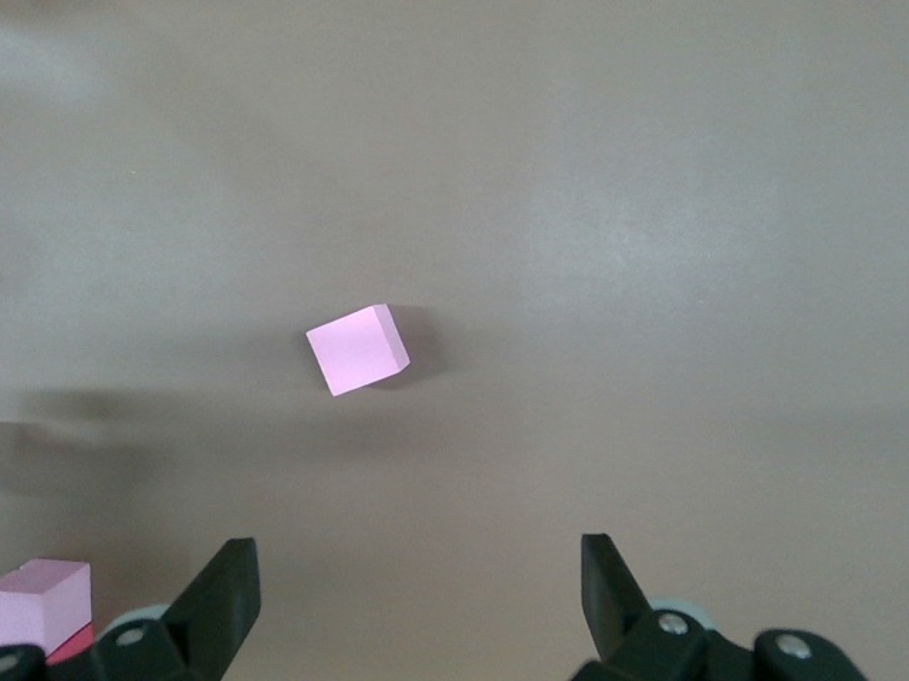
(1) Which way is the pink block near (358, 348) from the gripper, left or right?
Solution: Left, no doubt.
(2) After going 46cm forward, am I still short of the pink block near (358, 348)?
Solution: no
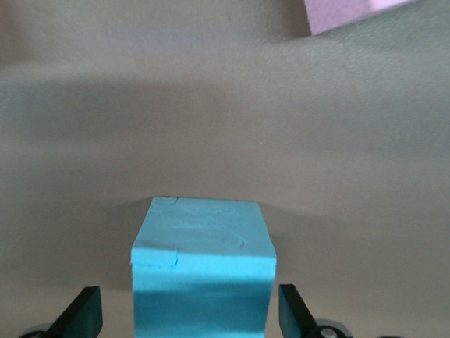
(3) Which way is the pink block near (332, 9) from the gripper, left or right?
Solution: Right, no doubt.
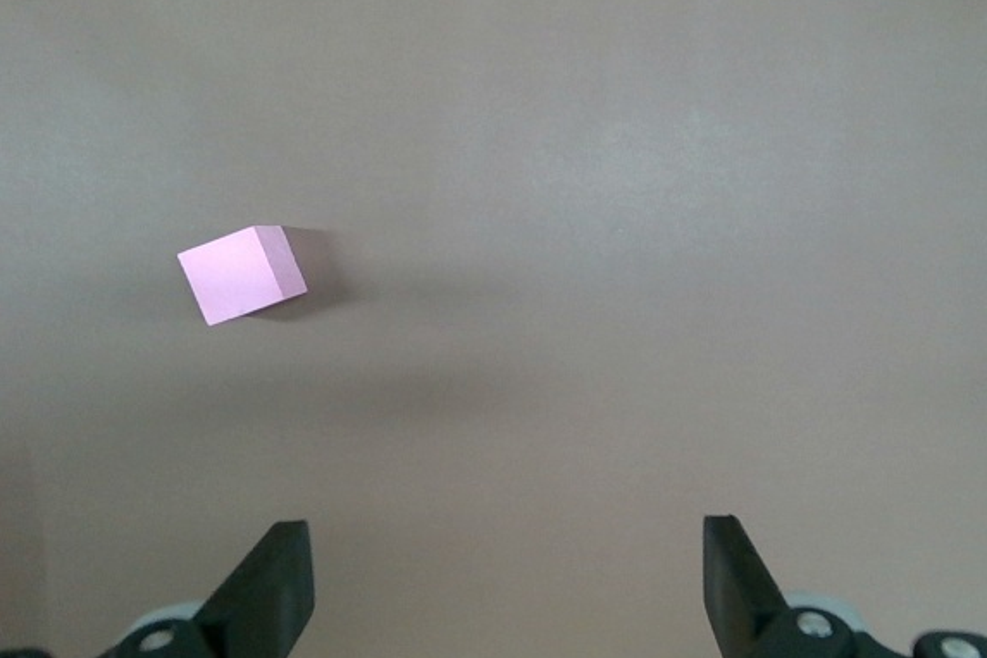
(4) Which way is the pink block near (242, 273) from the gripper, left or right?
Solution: Left, no doubt.
